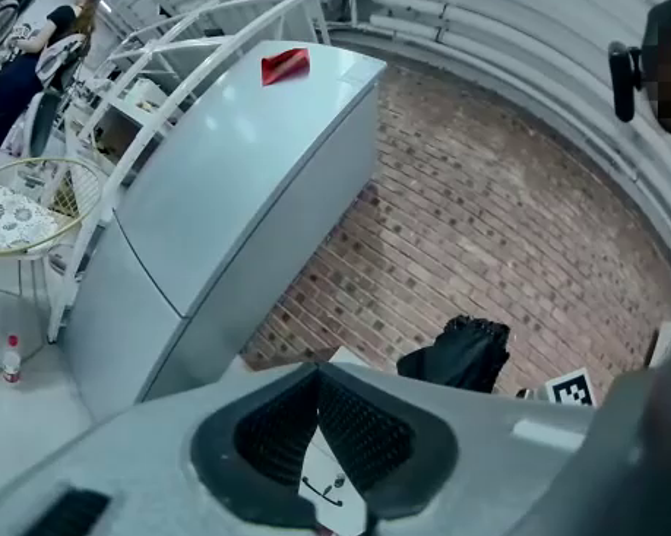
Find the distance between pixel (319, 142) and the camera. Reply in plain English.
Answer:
Roughly 48.5 cm from the viewpoint.
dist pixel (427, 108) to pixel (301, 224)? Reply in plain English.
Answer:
About 116.6 cm.
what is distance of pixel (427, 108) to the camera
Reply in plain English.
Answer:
Its depth is about 113.6 cm.
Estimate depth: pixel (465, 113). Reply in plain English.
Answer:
Pixel (465, 113) sits about 109.8 cm away.
